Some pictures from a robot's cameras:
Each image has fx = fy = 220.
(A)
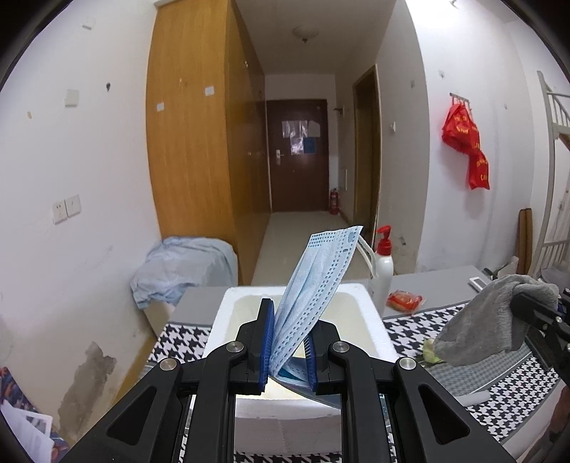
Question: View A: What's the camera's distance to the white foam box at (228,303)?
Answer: about 0.25 m

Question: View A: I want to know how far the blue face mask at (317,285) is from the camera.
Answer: about 0.11 m

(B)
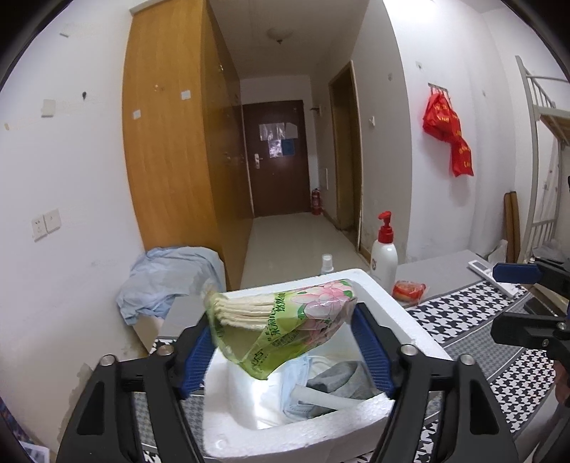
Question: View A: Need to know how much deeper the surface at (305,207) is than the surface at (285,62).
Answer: about 1.45 m

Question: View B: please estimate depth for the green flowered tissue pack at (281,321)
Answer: about 0.09 m

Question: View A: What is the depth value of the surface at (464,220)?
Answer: about 1.24 m

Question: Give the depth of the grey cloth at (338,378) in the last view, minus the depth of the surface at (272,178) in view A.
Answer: -3.47 m

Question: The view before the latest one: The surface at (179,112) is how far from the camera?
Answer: about 1.08 m

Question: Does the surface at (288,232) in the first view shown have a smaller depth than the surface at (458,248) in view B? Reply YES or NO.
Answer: NO

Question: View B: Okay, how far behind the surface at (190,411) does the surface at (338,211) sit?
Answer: about 2.62 m

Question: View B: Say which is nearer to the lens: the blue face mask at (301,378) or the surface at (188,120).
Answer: the blue face mask at (301,378)

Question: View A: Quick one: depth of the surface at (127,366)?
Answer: about 0.88 m

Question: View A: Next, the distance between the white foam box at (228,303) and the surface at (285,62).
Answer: about 3.61 m

